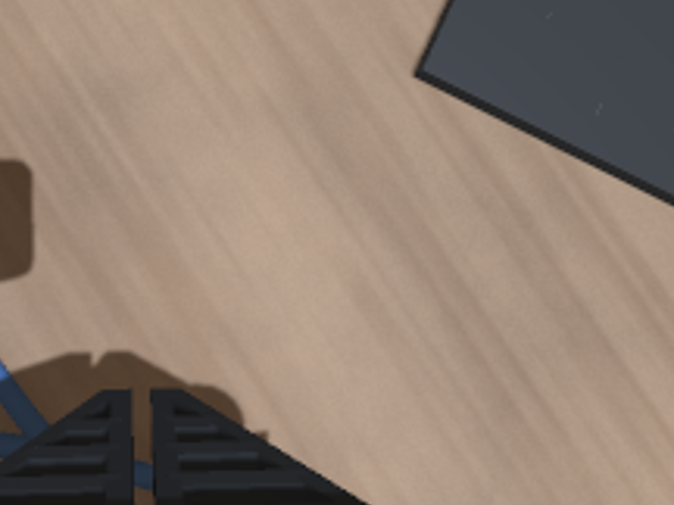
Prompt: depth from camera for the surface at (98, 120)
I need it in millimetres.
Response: 224

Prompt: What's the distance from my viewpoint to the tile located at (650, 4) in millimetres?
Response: 252

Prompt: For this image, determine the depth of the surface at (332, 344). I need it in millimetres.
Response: 234

